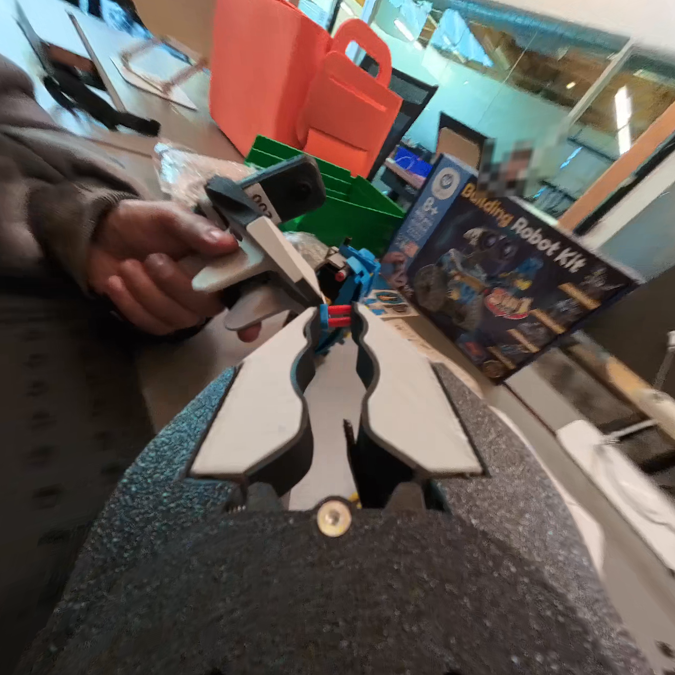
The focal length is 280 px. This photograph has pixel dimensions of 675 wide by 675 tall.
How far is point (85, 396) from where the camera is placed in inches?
6.70

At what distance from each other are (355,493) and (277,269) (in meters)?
0.185

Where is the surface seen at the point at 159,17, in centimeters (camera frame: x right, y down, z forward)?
(-48.2, -86.6, 76.7)

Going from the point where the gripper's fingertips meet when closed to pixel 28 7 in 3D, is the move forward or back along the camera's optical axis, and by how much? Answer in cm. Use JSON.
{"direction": "forward", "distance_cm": 60.4}

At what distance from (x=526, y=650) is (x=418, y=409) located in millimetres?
46

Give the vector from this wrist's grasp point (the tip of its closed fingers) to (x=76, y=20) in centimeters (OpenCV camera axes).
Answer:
(-81.9, -98.2, 73.9)

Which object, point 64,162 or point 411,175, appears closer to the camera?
point 64,162

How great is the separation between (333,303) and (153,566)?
233mm

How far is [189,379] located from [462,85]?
5366mm

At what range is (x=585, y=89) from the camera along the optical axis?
10.084ft

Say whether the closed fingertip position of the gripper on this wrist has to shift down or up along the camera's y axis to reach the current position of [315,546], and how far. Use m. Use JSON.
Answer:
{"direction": "down", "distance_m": 0.051}

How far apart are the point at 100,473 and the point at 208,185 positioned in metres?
0.178

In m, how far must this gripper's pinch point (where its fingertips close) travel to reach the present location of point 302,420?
0.086

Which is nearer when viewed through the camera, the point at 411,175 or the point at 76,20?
the point at 76,20

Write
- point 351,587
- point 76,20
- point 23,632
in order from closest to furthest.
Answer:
point 351,587
point 23,632
point 76,20

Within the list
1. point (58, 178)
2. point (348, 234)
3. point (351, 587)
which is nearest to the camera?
point (351, 587)

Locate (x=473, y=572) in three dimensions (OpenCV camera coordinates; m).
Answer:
(0.021, 0.037, 0.045)

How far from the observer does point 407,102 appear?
3.626 ft

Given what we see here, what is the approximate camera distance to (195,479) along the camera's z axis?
62 millimetres

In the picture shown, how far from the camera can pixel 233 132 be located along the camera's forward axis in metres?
0.685

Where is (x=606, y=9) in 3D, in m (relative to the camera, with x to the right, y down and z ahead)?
(2.473, -3.009, 2.599)

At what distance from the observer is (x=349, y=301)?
261mm

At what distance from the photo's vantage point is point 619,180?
1.863 metres

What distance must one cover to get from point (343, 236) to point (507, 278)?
279 mm

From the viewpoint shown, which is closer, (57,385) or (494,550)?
(494,550)

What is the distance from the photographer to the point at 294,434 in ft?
0.234

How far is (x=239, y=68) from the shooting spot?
61.0 cm
